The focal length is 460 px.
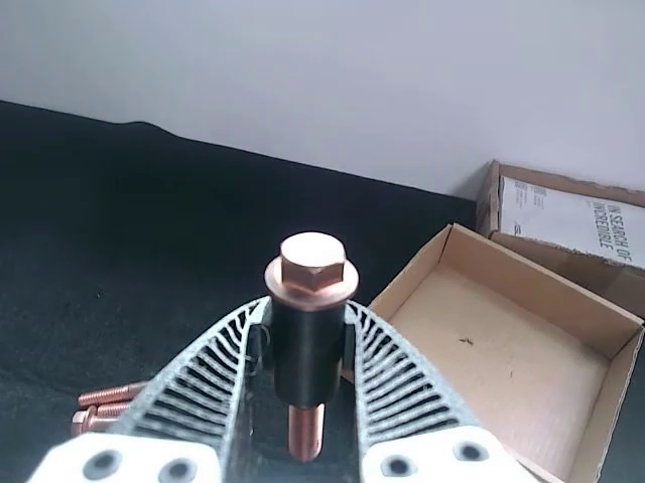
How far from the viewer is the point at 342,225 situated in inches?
17.17

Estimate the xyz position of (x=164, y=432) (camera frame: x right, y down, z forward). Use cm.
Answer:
(-2.8, 3.6, 8.3)

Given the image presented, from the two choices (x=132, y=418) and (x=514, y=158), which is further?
(x=514, y=158)

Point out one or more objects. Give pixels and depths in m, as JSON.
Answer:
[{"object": "copper bolt", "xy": [313, 266], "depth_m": 0.108}, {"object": "black sleeve", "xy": [303, 352], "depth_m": 0.119}]

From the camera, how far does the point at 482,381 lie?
0.322 m

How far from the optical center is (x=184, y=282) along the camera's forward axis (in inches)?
14.60

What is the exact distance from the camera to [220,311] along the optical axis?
1.155ft

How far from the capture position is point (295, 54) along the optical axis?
42.7 cm

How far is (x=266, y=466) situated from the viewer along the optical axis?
0.274 meters

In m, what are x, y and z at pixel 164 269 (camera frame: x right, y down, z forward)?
(-0.127, 0.029, 0.379)

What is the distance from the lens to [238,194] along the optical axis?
0.461 metres

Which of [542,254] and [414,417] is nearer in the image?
[414,417]

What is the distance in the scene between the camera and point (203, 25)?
16.92 inches

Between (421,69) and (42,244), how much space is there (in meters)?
0.361

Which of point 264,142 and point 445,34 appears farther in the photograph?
point 264,142

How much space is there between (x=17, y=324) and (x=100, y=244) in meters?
0.091

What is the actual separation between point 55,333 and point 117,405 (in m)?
0.083

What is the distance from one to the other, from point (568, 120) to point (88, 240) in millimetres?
435
